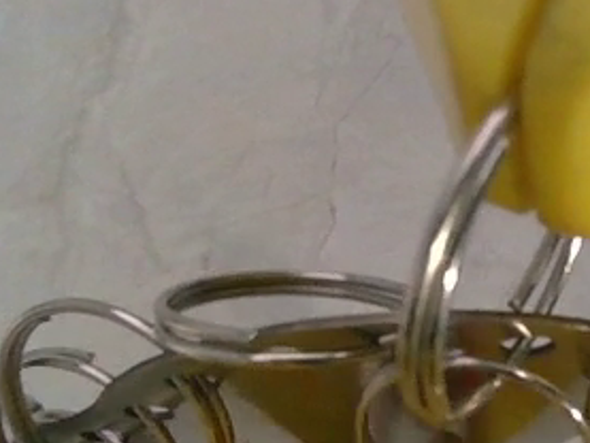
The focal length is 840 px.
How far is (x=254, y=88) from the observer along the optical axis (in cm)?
39.4

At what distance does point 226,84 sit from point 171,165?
51 mm

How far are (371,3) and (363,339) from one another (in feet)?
1.16

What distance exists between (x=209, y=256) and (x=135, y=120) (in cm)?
8.9

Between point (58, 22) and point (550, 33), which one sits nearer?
point (550, 33)

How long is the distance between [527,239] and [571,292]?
2.9 cm

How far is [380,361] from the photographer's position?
0.280ft

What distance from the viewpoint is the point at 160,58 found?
41.7 centimetres

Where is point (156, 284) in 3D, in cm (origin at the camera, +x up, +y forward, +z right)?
(-2.5, 34.0, -5.3)

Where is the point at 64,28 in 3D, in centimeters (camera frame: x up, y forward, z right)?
(9.9, 44.2, -11.6)

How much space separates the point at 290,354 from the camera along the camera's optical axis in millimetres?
89

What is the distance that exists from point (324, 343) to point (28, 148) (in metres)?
0.33

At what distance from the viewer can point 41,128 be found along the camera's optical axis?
0.40m

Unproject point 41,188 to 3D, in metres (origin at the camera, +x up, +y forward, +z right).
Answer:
(0.015, 0.380, -0.109)

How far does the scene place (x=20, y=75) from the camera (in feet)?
1.40

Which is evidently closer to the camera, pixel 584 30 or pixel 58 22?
pixel 584 30

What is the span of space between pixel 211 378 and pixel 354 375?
1.6cm

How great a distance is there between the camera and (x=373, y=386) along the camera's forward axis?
0.08m

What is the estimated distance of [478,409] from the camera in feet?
0.28

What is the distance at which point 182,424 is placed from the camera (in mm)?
99

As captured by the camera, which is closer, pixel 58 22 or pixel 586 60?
pixel 586 60
